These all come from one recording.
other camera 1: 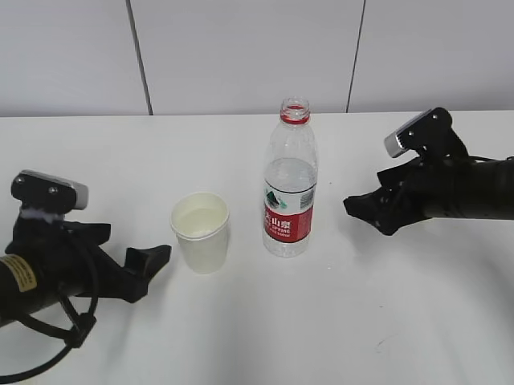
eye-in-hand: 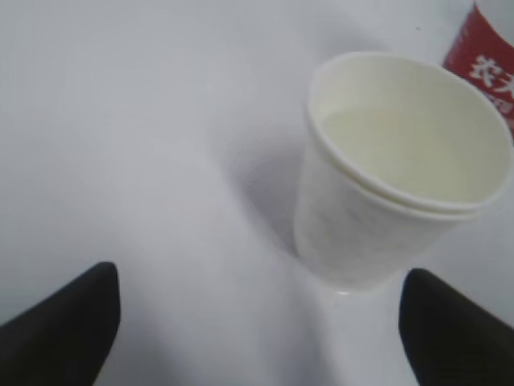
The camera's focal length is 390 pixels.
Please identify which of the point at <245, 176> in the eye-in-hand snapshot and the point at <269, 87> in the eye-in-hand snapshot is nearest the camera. the point at <245, 176> in the eye-in-hand snapshot
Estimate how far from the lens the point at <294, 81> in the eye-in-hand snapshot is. 28 cm
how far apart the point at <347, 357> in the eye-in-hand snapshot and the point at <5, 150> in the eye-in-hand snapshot 20 cm
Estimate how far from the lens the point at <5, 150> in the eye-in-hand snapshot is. 22 cm
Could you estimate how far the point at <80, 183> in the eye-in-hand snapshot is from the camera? 21 cm
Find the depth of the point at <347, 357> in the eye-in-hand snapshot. 17 cm
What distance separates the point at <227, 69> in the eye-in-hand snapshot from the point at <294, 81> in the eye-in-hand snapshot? 5 cm
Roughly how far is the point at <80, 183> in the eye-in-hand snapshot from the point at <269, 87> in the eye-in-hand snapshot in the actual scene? 14 cm
